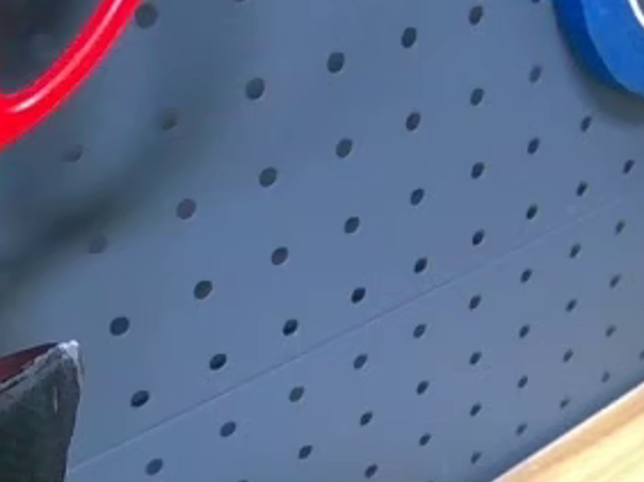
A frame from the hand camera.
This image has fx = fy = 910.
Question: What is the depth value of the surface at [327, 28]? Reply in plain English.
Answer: 0.235 metres.

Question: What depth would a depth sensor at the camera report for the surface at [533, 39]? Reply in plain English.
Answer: Maybe 0.278 metres.

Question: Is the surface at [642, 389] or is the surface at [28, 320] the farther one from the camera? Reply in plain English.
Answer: The surface at [642, 389] sits farther back.

